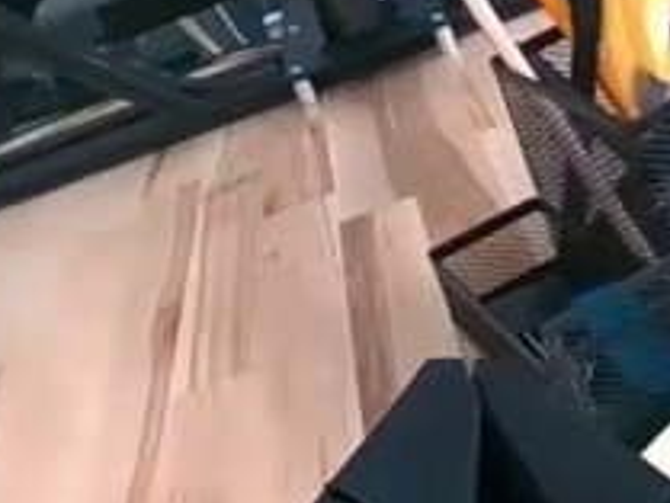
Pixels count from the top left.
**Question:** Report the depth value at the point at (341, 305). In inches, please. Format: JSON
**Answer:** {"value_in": 18.9}

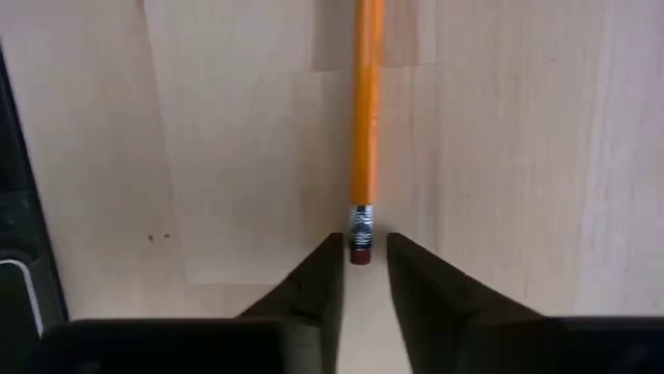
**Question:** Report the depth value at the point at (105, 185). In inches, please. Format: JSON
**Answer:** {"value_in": 4.4}

